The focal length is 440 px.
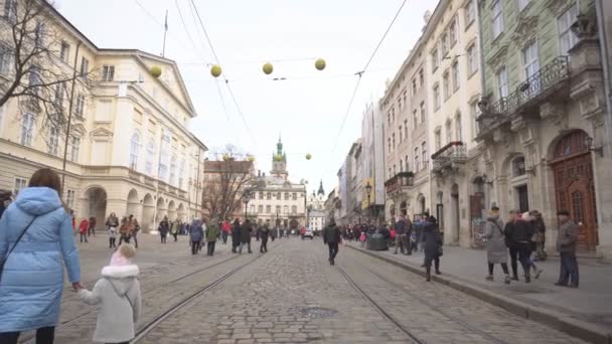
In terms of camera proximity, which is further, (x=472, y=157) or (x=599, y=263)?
(x=472, y=157)

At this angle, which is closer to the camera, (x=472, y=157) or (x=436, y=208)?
(x=472, y=157)

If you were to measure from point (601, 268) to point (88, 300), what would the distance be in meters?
13.7

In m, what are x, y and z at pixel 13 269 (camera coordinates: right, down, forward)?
(-2.28, 0.76, 3.47)

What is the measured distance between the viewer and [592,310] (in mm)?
6574

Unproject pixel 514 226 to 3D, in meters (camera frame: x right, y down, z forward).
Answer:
(4.75, 1.25, 10.10)

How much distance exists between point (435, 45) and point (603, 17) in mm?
20261

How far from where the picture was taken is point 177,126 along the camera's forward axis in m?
61.2

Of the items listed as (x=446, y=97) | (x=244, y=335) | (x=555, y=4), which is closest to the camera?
(x=244, y=335)

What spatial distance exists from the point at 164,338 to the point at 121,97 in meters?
43.4

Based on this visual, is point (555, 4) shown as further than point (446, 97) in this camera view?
No

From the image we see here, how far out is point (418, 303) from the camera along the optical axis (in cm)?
815

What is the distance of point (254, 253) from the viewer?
23.6 m

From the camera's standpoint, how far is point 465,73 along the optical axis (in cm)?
2541

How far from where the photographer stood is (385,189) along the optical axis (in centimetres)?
4600

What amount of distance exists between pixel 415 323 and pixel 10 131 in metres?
34.0

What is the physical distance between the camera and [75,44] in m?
39.6

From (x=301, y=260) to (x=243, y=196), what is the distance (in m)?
31.4

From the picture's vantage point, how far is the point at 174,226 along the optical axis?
1423 inches

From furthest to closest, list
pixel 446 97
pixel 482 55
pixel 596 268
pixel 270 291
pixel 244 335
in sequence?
1. pixel 446 97
2. pixel 482 55
3. pixel 596 268
4. pixel 270 291
5. pixel 244 335

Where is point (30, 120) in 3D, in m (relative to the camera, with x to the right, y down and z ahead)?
(-20.96, -3.95, 33.84)

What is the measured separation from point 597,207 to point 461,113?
12919 mm

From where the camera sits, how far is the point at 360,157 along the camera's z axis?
66000mm
